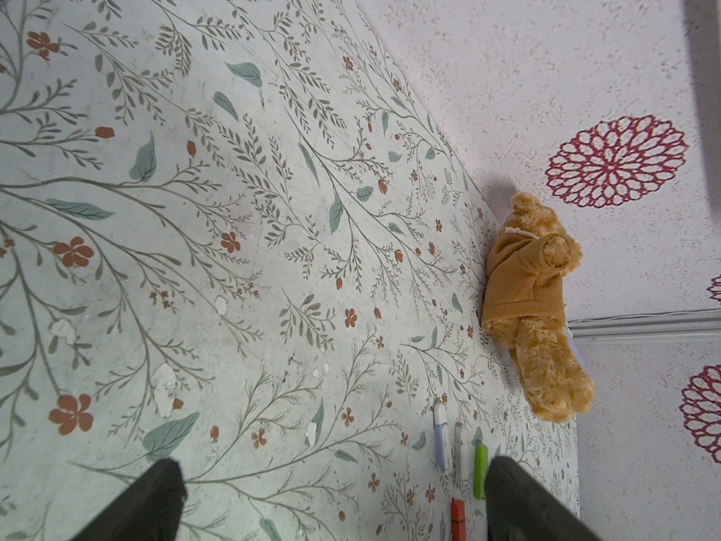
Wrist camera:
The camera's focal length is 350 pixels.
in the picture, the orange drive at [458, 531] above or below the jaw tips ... Below
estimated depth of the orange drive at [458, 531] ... 38.6 centimetres
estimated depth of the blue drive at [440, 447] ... 38.5 centimetres
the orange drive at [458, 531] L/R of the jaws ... Right
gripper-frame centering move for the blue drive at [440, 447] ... 10.7 centimetres right / 24.2 centimetres down
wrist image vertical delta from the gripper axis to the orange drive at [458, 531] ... 32.0 centimetres down
